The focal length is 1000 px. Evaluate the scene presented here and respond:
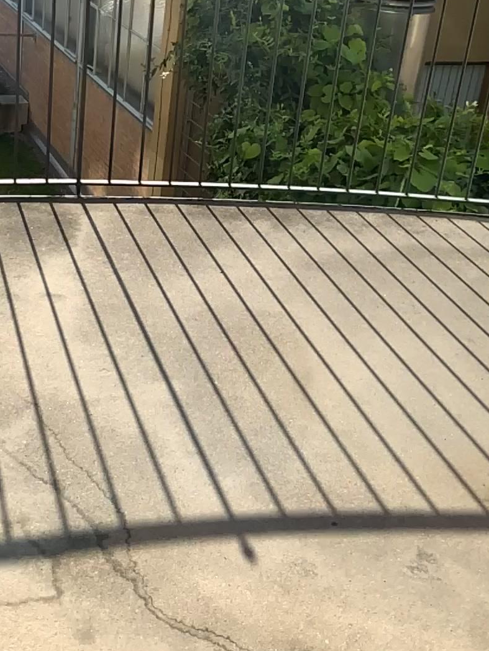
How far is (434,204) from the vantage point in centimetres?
433

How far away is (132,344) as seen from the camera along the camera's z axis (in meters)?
2.94

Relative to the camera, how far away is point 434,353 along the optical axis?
124 inches

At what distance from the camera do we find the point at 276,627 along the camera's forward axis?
205 centimetres

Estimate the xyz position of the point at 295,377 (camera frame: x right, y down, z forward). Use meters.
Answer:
(0.14, 0.15, 2.92)

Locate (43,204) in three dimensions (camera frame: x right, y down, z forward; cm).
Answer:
(-78, -47, 382)

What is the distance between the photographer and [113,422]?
2.58 meters

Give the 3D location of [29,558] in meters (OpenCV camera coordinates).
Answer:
(-0.45, 0.49, 2.11)

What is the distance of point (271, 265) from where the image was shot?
357cm

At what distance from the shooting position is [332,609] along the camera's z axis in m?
2.12

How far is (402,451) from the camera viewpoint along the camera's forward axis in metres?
2.66

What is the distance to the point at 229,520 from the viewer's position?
231 centimetres
